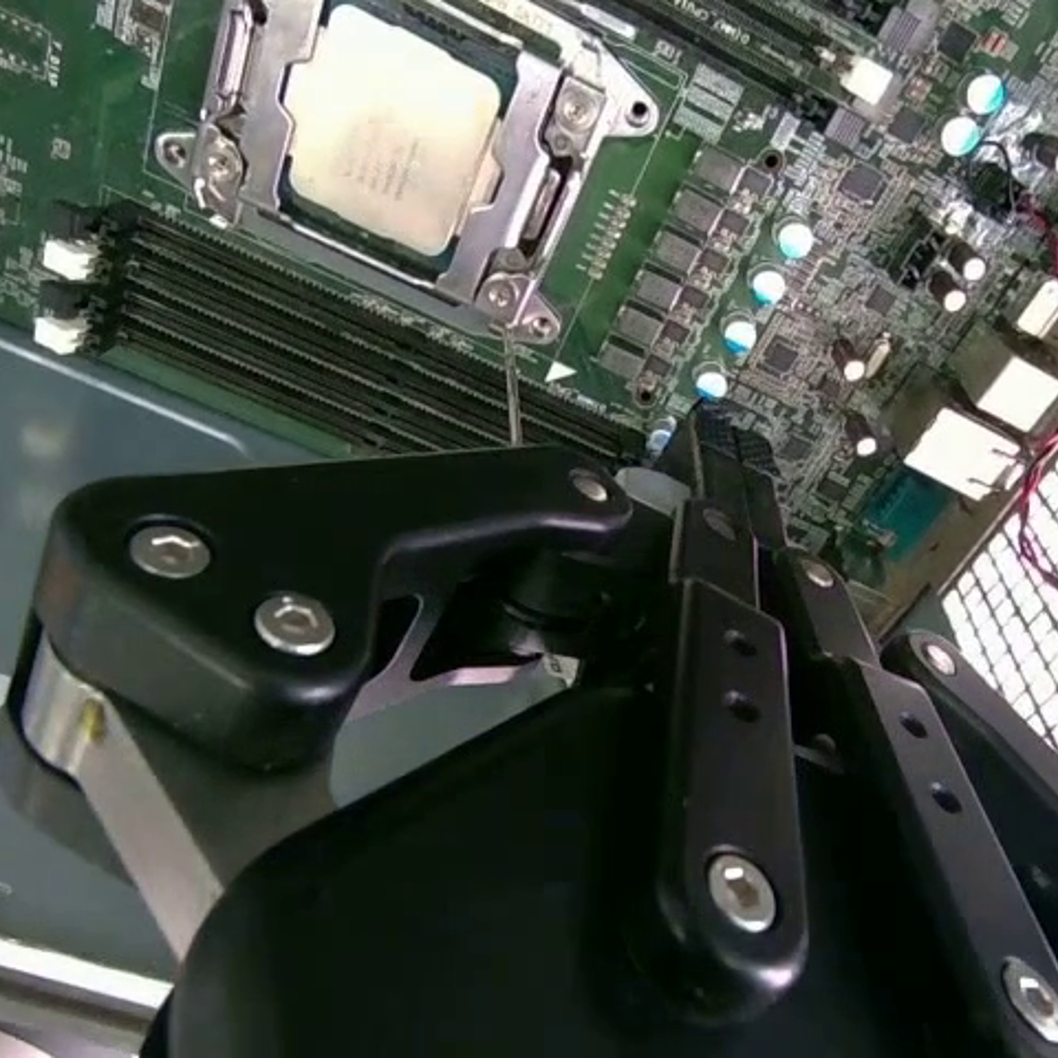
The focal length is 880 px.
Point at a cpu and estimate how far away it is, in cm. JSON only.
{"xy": [400, 122], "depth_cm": 19.1}
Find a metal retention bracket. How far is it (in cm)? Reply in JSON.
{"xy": [223, 100], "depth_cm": 19.2}
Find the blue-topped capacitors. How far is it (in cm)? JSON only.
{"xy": [772, 285], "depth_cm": 20.7}
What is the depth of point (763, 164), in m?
0.20
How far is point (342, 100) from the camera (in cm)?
18.9
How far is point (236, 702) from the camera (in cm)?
6.7
